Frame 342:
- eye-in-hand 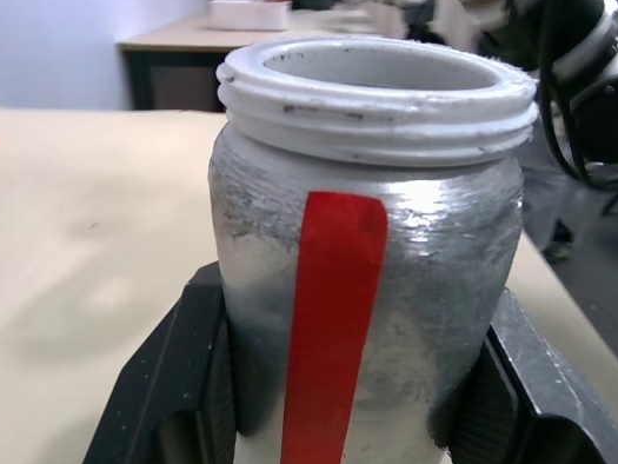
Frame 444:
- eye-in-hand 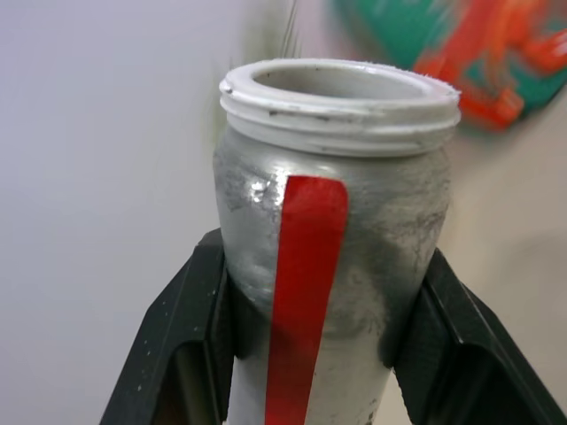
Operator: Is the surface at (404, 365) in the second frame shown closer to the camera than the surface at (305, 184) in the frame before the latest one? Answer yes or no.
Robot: No.
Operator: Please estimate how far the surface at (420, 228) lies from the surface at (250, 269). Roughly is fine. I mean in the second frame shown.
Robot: ~3cm.
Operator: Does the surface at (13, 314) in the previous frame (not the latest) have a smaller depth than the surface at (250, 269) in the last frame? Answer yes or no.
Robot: No.
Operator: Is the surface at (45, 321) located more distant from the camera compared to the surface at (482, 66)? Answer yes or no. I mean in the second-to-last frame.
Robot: Yes.
